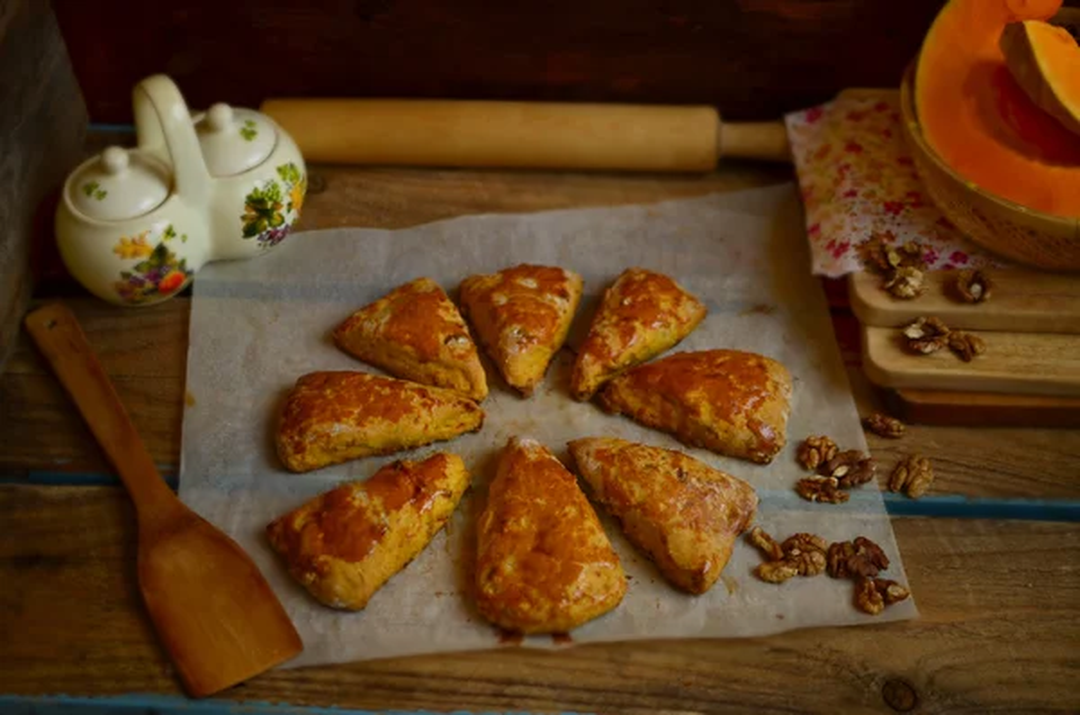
Say whether the wooden spatula is located less than 60 cm from the camera that shot this. Answer: no
Which is farther out, pixel <728, 467> or the wooden rolling pin? Answer: wooden rolling pin
Is pixel <661, 152> out past 50 cm from the camera? Answer: yes
Camera-to-golden-brown baked scone at <366, 418> range, in centimetres? Digits only. Answer: 94.9
How far from the golden-brown baked scone at <366, 418> is the wooden spatula at <173, 537>, in centimetres? Digits only. Answer: 13.3
Please tell me the depth of pixel <814, 305> as seen from the camera. Use centimetres. Digits only. Answer: 104.2
Work out how far pixel <474, 65> is from the camera's viewpoint. Use centimetres. Digits only. Answer: 113.5
Using depth, how far is the wooden rolling pin at <521, 135> from pixel <474, 65>, in centimetres? Digits only. Answer: 6.6
